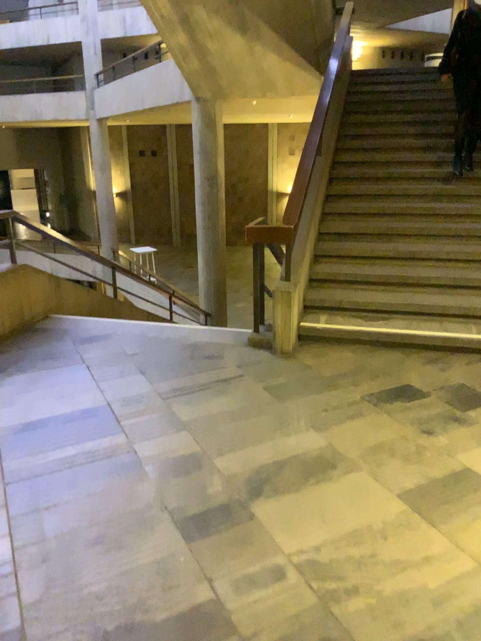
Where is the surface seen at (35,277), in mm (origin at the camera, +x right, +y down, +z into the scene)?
(-1767, -307, 4586)

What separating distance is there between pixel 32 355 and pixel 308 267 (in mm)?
2333

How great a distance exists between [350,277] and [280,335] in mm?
1077

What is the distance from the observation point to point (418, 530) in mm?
2104

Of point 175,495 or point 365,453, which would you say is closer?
point 175,495

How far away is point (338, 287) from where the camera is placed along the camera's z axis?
444 centimetres

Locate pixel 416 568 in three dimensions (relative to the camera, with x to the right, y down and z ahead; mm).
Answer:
(637, 921, 1916)

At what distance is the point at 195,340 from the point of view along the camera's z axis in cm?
413

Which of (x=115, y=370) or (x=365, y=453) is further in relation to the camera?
(x=115, y=370)

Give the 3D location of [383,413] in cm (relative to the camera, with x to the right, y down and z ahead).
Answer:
(82, 57, 302)

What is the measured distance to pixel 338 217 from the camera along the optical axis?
4902 millimetres

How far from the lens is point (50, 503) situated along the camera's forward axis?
228 cm

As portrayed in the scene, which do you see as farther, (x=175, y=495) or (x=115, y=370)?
(x=115, y=370)

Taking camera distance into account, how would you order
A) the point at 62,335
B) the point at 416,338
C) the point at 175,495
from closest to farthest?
the point at 175,495 → the point at 416,338 → the point at 62,335

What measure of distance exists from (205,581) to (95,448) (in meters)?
1.06

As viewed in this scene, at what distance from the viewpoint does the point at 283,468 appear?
8.25 feet

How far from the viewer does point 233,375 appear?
139 inches

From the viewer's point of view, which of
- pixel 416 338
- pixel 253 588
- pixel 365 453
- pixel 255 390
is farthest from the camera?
pixel 416 338

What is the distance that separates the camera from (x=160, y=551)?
2.01 meters

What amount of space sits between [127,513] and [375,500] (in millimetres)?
1056

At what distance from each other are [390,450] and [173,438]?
3.65ft

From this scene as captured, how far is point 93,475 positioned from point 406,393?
190 centimetres

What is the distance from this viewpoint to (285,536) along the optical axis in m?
2.08
